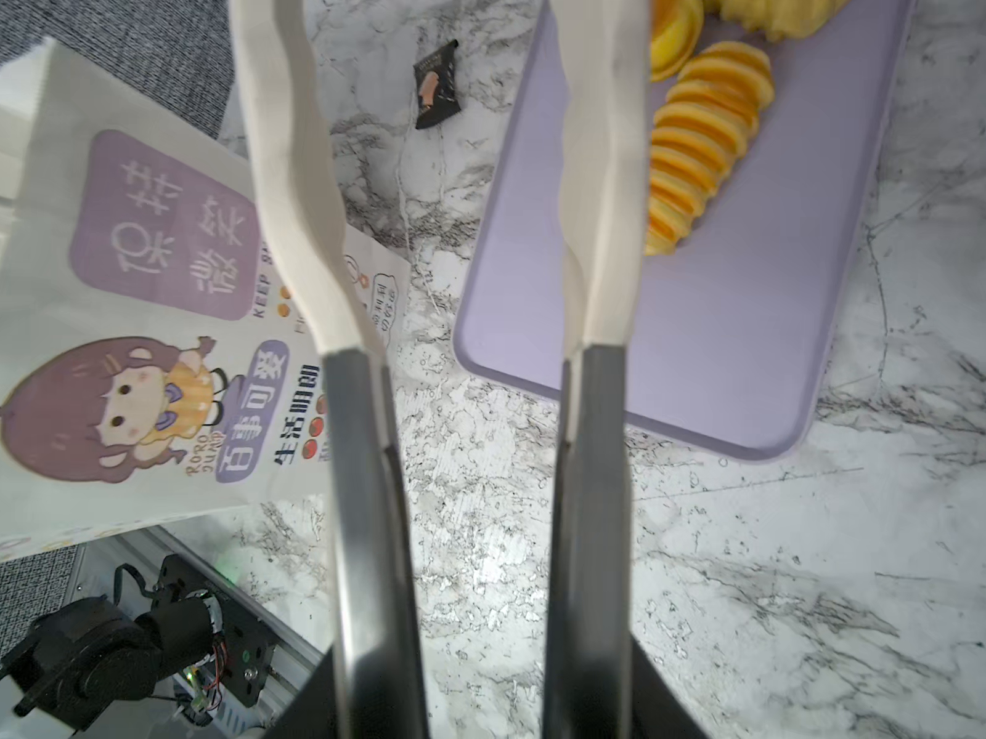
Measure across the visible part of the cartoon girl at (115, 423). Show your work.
Actual size ≈ 6.9 cm
Endpoints: (90, 343), (131, 472)
Size in pixels = √((131 − 90)² + (472 − 343)²) = 135 px
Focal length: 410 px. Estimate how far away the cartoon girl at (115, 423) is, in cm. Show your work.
Depth = focal length × actual size / size in pixels = 410 × 6.9 / 135 = 21.0 cm
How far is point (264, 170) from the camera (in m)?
0.070
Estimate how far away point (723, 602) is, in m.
0.275
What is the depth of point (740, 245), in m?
0.295
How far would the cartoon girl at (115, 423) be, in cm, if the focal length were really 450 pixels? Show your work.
Depth = focal length × actual size / size in pixels = 450 × 6.9 / 135 = 23.0 cm
